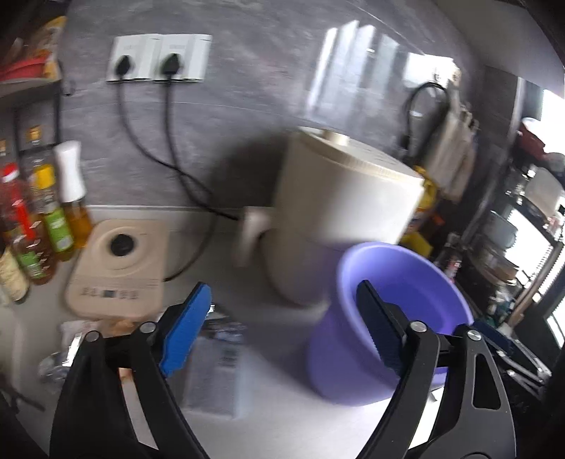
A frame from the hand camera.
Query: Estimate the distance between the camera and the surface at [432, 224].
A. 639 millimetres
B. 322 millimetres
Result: A. 639 millimetres
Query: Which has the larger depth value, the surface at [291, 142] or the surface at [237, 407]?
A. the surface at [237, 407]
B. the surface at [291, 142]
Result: B. the surface at [291, 142]
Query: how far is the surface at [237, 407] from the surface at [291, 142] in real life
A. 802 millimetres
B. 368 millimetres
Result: B. 368 millimetres
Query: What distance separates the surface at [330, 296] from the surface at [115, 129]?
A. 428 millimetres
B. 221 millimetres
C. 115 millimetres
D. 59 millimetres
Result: A. 428 millimetres
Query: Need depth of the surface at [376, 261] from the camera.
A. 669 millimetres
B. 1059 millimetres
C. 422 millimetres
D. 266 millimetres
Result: D. 266 millimetres
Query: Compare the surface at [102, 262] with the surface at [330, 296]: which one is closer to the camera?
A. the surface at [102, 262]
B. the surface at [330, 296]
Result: B. the surface at [330, 296]
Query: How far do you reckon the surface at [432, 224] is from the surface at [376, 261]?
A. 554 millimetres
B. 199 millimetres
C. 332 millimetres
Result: A. 554 millimetres
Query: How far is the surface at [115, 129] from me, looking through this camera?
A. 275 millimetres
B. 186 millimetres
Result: A. 275 millimetres
